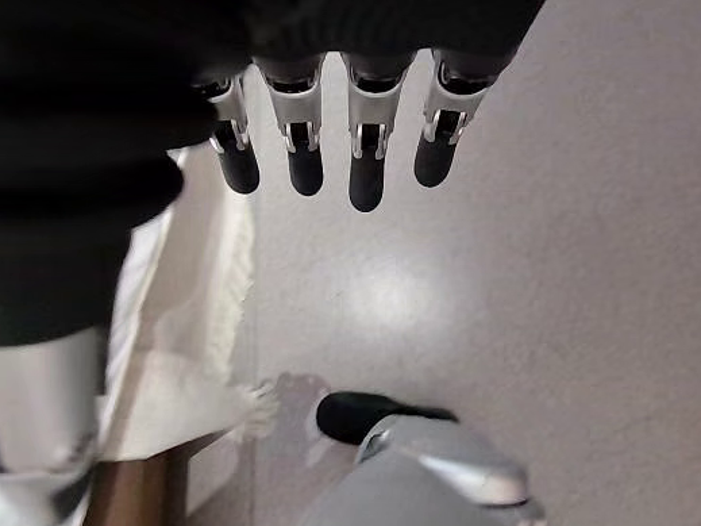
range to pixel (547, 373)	57 centimetres
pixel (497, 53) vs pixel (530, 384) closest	Pixel (497, 53)
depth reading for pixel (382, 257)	64 centimetres
